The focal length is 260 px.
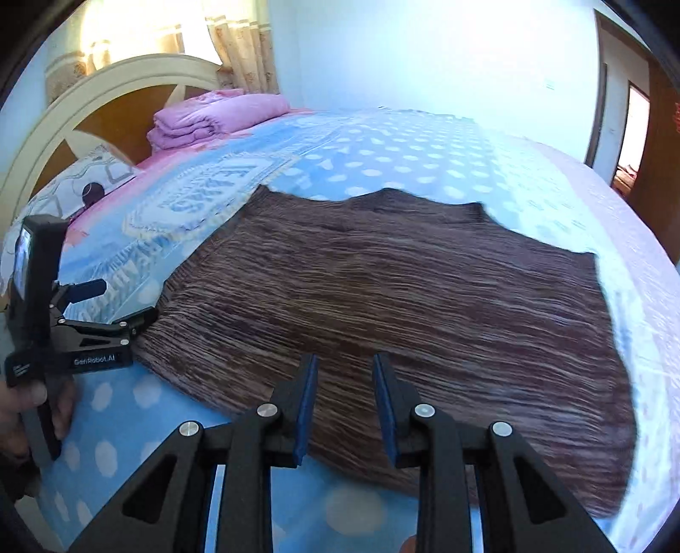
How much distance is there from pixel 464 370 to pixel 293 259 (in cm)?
16.6

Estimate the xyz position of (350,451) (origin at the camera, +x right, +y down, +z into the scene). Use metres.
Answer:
(0.004, 0.082, 0.116)

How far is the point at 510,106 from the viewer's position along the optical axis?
1.28 meters

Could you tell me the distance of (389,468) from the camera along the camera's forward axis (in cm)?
10.8

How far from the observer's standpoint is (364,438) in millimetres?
121

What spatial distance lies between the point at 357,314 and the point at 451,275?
0.08 m

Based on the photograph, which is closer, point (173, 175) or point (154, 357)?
point (154, 357)

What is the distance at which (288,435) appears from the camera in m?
0.07

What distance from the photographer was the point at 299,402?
0.266 feet

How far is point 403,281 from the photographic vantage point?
19.7 cm

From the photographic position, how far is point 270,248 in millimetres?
241

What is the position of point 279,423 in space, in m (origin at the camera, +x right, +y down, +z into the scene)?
(-0.020, 0.040, 0.071)

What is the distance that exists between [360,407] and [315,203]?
252 mm

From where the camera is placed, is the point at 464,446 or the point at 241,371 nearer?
the point at 464,446

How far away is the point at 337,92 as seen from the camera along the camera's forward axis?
5.729 ft

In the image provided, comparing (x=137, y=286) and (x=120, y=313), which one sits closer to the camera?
(x=120, y=313)

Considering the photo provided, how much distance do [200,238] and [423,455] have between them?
308 millimetres
